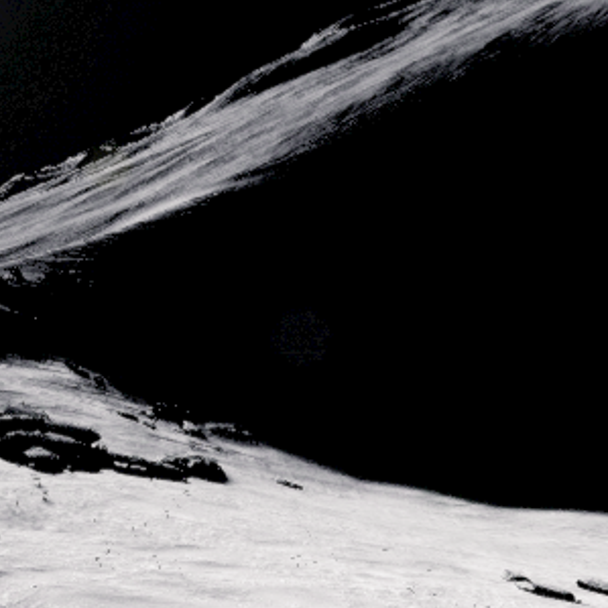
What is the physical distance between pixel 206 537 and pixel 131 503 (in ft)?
6.21

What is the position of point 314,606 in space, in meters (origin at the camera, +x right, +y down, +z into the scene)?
(0.00, 3.11, 7.14)

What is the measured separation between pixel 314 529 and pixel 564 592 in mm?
4590

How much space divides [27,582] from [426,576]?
6029 mm

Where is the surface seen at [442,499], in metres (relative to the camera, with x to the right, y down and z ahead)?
(4.11, 6.28, 22.93)

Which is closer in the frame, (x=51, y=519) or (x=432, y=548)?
(x=51, y=519)

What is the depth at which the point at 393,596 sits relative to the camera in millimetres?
8280

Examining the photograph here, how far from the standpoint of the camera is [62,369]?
25.4 meters

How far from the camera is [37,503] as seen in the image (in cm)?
1010

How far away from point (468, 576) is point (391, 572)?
1812 mm

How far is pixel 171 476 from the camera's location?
52.7ft

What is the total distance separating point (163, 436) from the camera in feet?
67.8

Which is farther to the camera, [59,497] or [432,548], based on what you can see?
[432,548]

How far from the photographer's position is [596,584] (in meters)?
12.1

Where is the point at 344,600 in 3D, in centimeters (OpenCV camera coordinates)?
(33, 323, 765)

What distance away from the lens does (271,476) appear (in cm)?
1962

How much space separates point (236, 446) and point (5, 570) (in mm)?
16821

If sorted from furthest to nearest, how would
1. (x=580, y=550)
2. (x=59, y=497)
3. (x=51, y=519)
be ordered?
1. (x=580, y=550)
2. (x=59, y=497)
3. (x=51, y=519)

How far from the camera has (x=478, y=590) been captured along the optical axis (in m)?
9.66

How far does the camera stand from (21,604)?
18.8 feet

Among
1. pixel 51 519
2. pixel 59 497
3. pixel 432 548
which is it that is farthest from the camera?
pixel 432 548

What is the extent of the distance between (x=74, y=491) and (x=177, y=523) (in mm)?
2094
